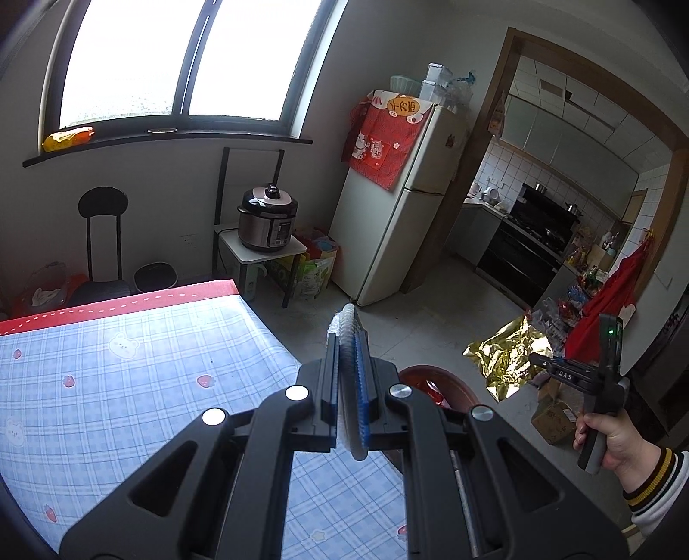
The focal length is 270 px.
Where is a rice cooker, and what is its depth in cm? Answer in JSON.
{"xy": [268, 224], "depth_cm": 112.7}
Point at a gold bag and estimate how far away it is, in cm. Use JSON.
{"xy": [508, 357], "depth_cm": 34.5}
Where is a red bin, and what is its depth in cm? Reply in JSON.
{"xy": [434, 384], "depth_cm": 56.9}
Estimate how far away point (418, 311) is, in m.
2.00
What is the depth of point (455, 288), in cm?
251.4
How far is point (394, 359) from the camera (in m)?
1.52
